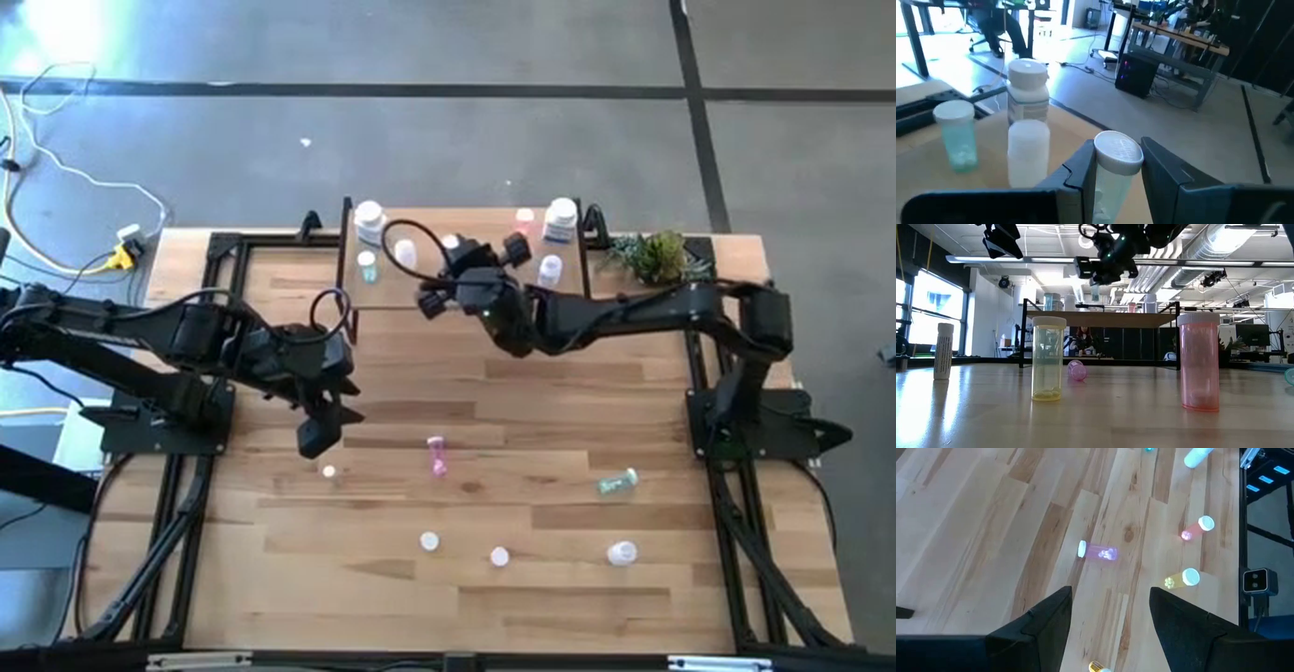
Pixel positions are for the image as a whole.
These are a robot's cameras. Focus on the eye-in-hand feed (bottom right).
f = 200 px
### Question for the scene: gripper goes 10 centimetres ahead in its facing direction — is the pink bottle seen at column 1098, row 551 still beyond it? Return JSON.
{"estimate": true}

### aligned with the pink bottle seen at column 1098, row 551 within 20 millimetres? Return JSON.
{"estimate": false}

